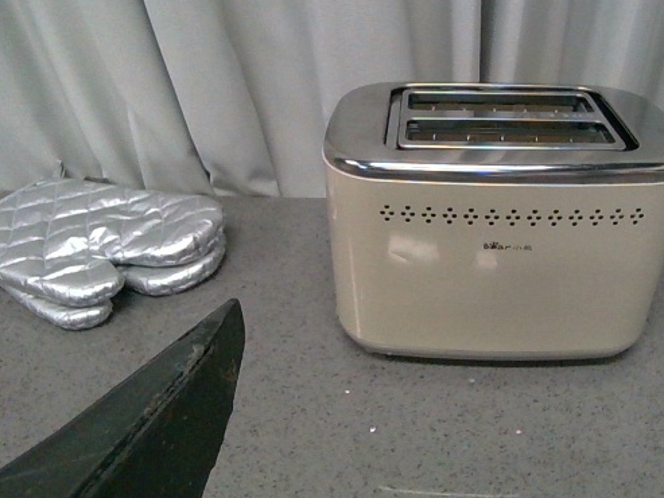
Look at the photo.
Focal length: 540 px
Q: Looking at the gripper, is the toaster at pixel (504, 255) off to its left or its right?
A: Should be right.
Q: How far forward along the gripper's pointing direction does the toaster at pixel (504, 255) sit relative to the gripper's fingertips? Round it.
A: Close to 22 centimeters.
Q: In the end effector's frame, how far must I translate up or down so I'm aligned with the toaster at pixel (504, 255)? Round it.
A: It's 15 centimeters down.
